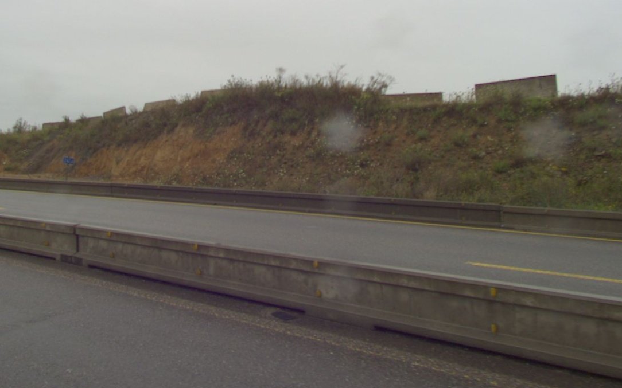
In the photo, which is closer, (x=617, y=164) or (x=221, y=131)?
(x=617, y=164)

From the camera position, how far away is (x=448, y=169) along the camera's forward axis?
57.7 ft

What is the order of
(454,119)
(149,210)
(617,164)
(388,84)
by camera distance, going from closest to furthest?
(149,210)
(617,164)
(454,119)
(388,84)

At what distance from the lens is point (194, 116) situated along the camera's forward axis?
2704cm

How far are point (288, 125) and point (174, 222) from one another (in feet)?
38.0

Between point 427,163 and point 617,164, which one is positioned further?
point 427,163

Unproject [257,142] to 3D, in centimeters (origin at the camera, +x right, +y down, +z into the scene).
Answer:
(-219, -200, 2316)

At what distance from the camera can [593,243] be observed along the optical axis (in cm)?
980

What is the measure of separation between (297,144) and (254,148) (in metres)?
2.07

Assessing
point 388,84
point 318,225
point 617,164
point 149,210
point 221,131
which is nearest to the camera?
point 318,225

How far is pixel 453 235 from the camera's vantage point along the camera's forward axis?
10.4 meters

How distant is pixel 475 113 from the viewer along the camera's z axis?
1989 centimetres

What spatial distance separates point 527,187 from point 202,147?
47.1ft

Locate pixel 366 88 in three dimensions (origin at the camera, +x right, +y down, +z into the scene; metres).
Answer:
(2.14, -4.02, 22.66)

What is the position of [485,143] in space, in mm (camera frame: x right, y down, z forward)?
(5350, -1573, 18742)

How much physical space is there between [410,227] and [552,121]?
916 cm

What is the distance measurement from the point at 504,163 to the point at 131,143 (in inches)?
777

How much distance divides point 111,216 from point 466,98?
45.5 feet

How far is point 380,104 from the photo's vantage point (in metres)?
22.1

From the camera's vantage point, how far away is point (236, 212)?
1393cm

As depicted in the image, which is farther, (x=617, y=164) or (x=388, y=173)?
(x=388, y=173)

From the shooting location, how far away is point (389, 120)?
21062 millimetres

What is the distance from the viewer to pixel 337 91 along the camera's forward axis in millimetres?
22642
